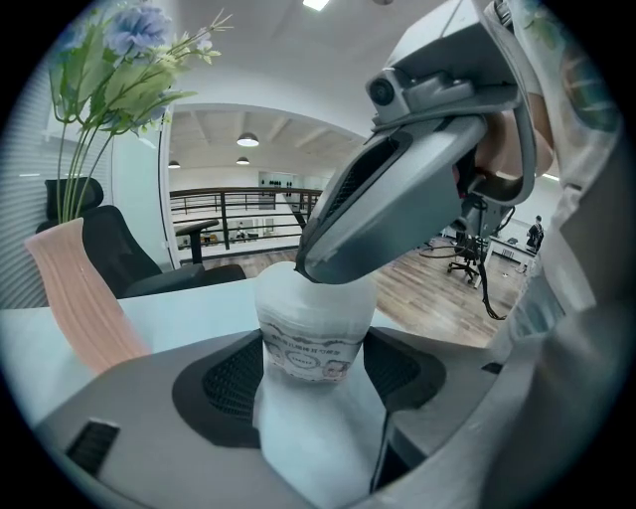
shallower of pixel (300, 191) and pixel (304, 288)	Pixel (304, 288)
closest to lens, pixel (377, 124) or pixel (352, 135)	Pixel (377, 124)
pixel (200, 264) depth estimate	33 centimeters
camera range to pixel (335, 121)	206 centimeters
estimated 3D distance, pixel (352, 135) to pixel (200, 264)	329 centimeters
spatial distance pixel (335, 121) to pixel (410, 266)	276 centimeters
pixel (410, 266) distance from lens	219 centimeters
